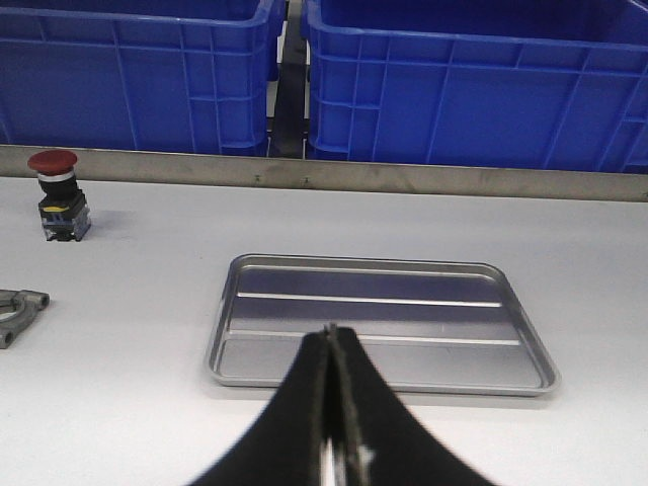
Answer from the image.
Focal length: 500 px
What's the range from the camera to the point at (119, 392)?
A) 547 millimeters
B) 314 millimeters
B
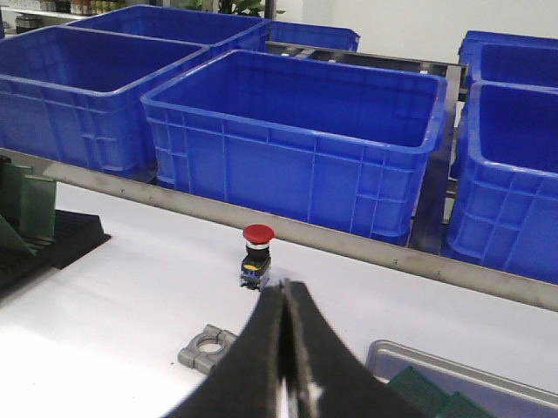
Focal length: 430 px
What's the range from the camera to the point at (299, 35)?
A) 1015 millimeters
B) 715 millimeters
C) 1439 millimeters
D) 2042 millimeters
D
